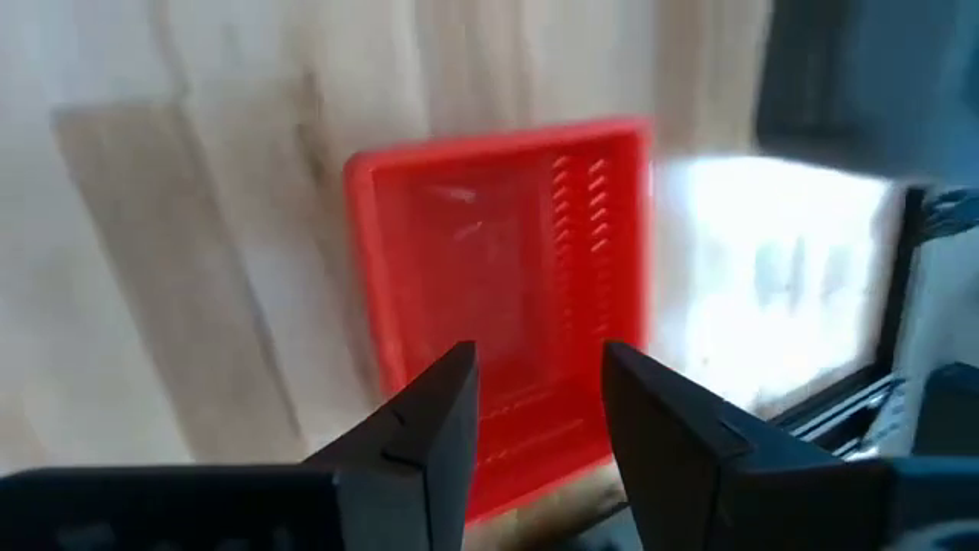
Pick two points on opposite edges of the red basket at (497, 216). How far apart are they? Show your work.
True span ~ 18.2 cm
Edge pixels: (493, 136), (537, 493)
Span in the image = sqrt((537 - 493)**2 + (493 - 136)**2) = 360 px
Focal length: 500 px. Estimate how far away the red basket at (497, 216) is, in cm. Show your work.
Depth = focal length * true span / span in the image = 500 * 18.2 / 360 = 25.3 cm
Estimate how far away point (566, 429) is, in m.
0.280
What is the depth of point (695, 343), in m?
0.349
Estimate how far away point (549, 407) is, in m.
0.288
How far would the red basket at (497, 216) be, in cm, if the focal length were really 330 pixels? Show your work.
Depth = focal length * true span / span in the image = 330 * 18.2 / 360 = 16.7 cm
